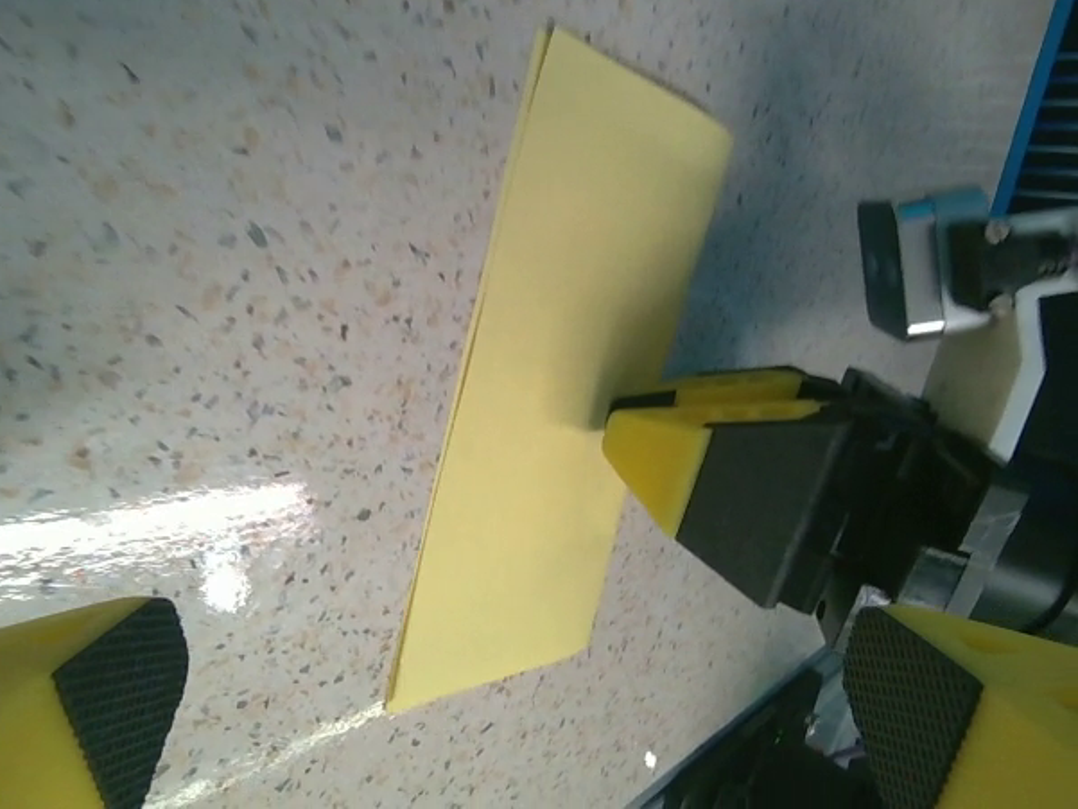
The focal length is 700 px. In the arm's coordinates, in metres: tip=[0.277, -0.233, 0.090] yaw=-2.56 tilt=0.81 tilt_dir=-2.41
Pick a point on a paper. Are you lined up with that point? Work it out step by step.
Paper: at (617, 164)
Spot straight below the gripper: (238, 446)
Gap right in the image ≈ 0.124 m
Gap up in the image ≈ 0.052 m
Image right, in the arm's axes = (cos(yaw), sin(yaw)) = (cos(-2.56), sin(-2.56)) = (-0.836, -0.549)
Image up, in the arm's axes = (-sin(yaw), cos(yaw)) = (0.549, -0.836)
Move = gap right * image right + gap up * image up = 0.124 * (-0.836, -0.549) + 0.052 * (0.549, -0.836) = (-0.075, -0.112) m
New position = tip + move = (0.277, -0.233) + (-0.075, -0.112) = (0.202, -0.345) m
Distance to move = sqrt((-0.075)^2 + (-0.112)^2) = 0.135 m
Lined up (within 0.02 m)? 0.135 >= 0.02, so no
